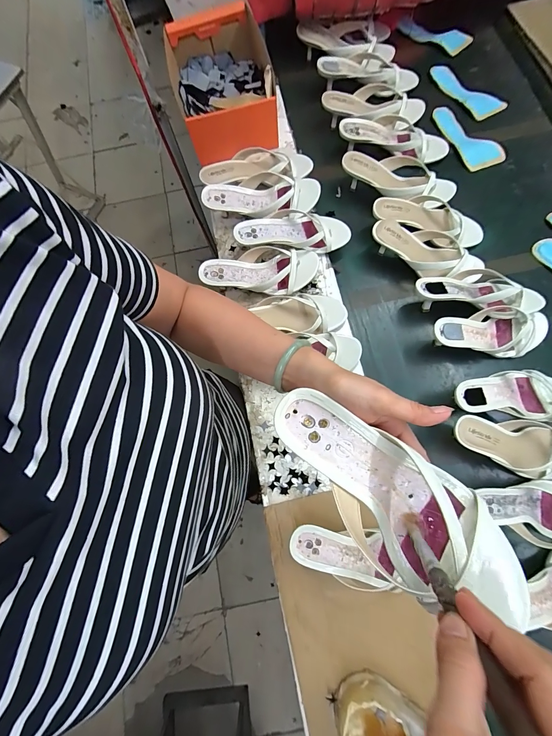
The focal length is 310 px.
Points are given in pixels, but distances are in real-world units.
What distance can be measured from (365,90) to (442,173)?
0.948 feet

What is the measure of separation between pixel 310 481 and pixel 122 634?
14.88 inches

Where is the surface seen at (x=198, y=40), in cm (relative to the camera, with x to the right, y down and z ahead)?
(-18.2, -77.2, 72.3)

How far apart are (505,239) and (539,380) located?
13.60 inches

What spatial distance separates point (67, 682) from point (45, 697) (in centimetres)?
1.0

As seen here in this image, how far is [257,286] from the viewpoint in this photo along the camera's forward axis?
1.927 ft

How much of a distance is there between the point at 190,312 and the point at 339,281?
416 millimetres

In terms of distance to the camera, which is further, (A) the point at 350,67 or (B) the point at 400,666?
(A) the point at 350,67

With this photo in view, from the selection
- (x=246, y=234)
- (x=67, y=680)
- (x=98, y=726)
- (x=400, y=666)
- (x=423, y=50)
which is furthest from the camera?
(x=98, y=726)

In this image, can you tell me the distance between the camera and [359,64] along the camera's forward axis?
802 mm

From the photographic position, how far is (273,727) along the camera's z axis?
1.037 metres

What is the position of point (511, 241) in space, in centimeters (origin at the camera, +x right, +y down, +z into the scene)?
(53.5, -28.6, 69.6)

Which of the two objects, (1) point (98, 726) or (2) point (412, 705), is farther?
(1) point (98, 726)

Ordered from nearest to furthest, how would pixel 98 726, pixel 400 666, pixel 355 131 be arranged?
1. pixel 400 666
2. pixel 355 131
3. pixel 98 726

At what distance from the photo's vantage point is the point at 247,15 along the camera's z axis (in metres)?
0.688

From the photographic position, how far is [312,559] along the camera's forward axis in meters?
0.456

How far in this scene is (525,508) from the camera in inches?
20.02

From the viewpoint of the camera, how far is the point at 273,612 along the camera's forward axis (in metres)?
1.136

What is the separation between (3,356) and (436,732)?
259 mm

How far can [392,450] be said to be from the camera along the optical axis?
25.9 centimetres

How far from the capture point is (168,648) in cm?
113.9

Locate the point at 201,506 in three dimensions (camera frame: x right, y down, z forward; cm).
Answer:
(-7.1, 13.4, 29.5)

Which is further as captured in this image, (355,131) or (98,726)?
(98,726)
